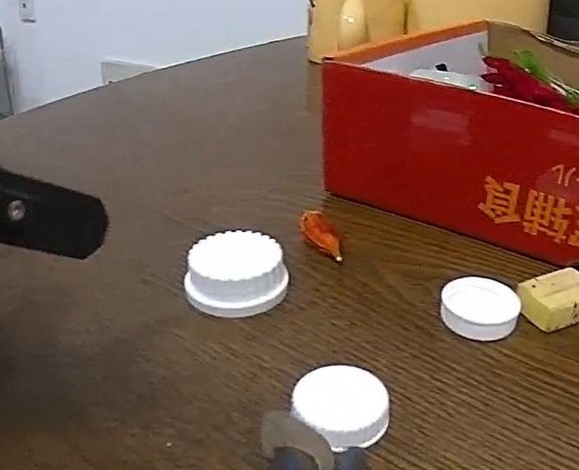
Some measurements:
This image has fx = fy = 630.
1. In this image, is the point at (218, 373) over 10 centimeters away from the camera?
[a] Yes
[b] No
a
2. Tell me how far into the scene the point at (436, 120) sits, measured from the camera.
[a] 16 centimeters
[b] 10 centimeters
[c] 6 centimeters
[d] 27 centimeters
d
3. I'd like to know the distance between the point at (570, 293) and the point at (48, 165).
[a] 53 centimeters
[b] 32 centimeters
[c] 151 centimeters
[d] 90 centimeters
b
